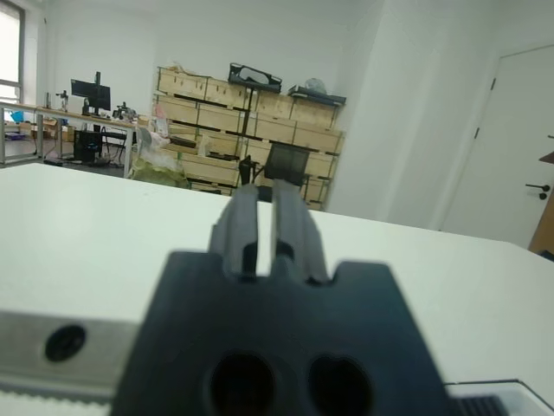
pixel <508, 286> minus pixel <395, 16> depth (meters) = -1.86
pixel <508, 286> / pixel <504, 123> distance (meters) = 2.36
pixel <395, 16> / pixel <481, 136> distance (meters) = 1.35
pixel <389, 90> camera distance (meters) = 2.45
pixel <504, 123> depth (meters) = 2.05
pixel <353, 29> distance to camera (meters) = 2.89
